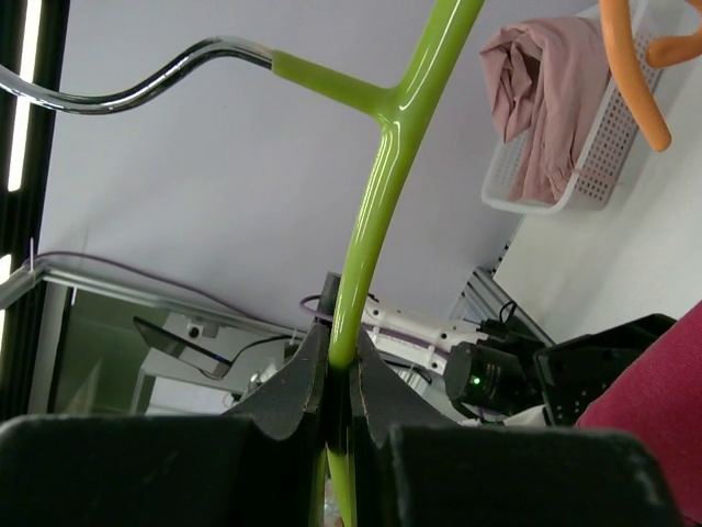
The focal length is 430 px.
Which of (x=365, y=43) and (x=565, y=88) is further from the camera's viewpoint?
(x=365, y=43)

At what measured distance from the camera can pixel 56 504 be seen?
0.030 metres

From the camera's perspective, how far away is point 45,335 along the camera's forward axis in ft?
12.830

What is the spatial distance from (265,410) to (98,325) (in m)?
4.625

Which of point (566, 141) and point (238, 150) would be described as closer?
point (566, 141)

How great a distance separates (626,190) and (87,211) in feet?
3.247

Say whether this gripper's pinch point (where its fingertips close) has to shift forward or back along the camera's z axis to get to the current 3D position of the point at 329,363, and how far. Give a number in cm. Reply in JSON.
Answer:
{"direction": "back", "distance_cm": 4.5}

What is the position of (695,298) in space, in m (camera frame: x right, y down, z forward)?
(0.423, 0.038, 0.521)

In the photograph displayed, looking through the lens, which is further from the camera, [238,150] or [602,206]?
[238,150]

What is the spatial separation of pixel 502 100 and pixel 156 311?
2.716 ft

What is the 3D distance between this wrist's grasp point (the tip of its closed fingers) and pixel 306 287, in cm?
85.5

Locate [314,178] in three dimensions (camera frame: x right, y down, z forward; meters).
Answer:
(-0.077, -0.185, 0.899)

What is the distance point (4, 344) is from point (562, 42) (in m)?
4.299

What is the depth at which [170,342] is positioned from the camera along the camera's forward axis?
2.841 ft

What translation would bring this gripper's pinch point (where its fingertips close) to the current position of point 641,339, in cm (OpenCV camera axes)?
(21.1, 3.2, 15.4)

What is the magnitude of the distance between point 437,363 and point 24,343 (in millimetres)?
4403

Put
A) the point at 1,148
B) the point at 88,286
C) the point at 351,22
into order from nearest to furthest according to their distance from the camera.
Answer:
1. the point at 351,22
2. the point at 88,286
3. the point at 1,148

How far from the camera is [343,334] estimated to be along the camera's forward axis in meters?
0.104

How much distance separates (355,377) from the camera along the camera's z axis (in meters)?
0.094

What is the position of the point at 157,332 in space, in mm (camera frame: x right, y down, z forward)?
(-382, 128, 845)

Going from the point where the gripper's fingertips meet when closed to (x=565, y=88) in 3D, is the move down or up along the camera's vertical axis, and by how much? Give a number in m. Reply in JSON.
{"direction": "up", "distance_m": 0.269}

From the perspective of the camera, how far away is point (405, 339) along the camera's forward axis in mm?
502

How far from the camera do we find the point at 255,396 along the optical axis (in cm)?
8.3

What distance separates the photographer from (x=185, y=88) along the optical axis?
79.9 centimetres

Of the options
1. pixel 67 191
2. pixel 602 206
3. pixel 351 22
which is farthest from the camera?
pixel 67 191

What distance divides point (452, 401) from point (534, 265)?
521mm

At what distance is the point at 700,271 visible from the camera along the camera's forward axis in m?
0.524
